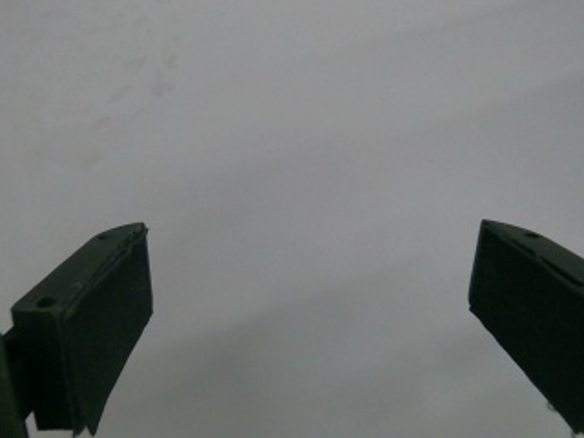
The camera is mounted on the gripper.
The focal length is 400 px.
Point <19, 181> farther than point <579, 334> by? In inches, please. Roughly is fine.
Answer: around 4 inches
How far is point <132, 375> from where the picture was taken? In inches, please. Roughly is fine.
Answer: around 5 inches
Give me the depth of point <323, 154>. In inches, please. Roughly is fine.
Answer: around 7 inches
